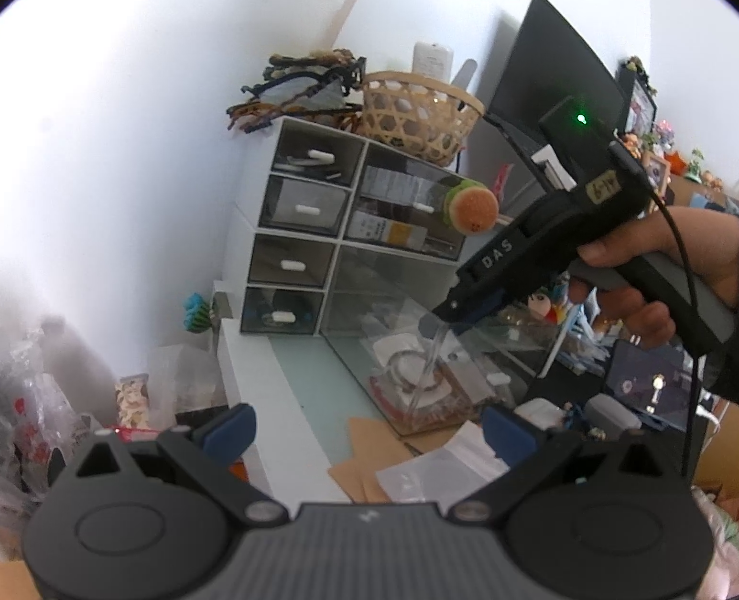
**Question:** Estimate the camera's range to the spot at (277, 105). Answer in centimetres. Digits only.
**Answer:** 28.0

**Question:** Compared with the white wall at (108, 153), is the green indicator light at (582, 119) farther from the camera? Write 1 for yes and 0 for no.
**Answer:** 0

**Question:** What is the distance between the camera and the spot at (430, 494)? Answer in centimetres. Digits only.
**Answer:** 16.5

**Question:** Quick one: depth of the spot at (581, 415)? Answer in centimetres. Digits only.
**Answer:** 24.5

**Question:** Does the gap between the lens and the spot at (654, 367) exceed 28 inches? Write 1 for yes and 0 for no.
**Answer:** 0

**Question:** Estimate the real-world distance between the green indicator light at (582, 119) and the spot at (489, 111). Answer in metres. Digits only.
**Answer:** 0.299

